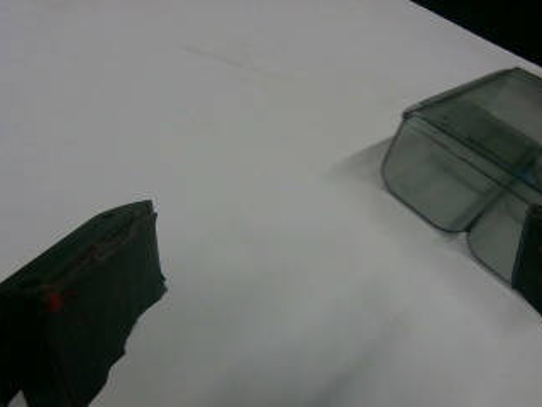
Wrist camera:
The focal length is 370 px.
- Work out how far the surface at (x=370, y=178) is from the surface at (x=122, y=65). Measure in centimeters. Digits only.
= 18.7
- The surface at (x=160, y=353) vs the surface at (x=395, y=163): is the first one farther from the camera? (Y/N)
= N.
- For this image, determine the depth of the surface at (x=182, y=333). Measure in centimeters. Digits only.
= 13.8
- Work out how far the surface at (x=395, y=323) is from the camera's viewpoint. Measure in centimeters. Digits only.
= 15.5
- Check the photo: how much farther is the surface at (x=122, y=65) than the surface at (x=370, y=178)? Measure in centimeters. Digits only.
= 3.9
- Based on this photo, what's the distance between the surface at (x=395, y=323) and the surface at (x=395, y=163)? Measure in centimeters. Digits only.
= 9.2
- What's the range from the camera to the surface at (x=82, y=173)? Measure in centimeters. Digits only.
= 18.5
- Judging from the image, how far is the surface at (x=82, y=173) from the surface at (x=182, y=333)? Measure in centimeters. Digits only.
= 9.7
